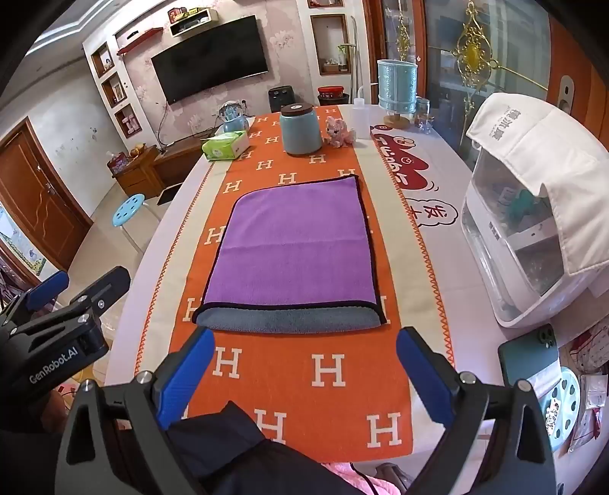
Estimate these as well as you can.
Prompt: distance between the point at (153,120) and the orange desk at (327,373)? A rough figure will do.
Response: The estimated distance from the orange desk at (327,373) to the point at (153,120) is 2.90 m.

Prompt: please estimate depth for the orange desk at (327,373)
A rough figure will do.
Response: The photo places the orange desk at (327,373) at a depth of 0.29 m.

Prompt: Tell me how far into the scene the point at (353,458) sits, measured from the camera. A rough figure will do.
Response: In camera coordinates, the point at (353,458) has a depth of 0.21 m.

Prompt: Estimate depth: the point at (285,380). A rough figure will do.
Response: The point at (285,380) lies at roughly 0.29 m from the camera.

